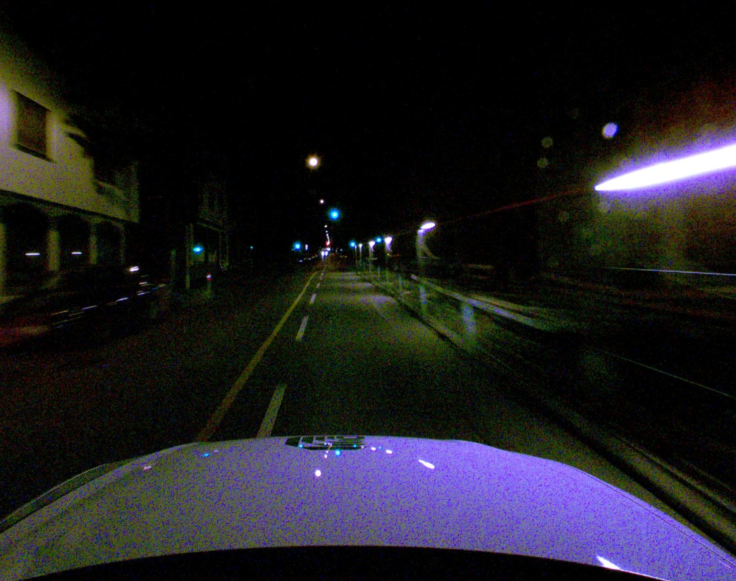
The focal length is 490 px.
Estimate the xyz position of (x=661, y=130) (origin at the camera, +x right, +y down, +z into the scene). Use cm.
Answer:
(1107, -608, 1951)

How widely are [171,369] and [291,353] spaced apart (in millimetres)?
1787

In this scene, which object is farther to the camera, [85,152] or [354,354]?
[85,152]

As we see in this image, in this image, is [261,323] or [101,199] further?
[101,199]

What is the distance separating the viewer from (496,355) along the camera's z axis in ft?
23.8

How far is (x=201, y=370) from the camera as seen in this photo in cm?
644

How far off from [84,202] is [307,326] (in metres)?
9.44

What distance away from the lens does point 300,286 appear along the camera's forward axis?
2245cm

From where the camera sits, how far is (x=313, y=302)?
48.7 ft

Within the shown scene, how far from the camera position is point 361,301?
1525cm

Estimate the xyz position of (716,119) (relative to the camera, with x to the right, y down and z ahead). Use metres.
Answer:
(10.64, -5.28, 15.93)

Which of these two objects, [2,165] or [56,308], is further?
[2,165]

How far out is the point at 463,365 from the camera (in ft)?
22.5

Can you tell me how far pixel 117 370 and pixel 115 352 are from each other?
1.45 meters

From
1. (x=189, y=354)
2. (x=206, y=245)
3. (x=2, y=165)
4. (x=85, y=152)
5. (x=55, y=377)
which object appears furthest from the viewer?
(x=206, y=245)

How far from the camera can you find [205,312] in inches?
511

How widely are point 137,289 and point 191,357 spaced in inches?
157

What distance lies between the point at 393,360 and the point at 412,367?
43 cm

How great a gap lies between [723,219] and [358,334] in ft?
52.9

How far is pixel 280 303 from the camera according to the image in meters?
15.0

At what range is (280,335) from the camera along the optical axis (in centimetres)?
911

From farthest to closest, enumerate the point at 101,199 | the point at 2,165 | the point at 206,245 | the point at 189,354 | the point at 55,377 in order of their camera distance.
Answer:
the point at 206,245 → the point at 101,199 → the point at 2,165 → the point at 189,354 → the point at 55,377

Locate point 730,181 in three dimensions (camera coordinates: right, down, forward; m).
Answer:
(10.73, -3.29, 15.67)
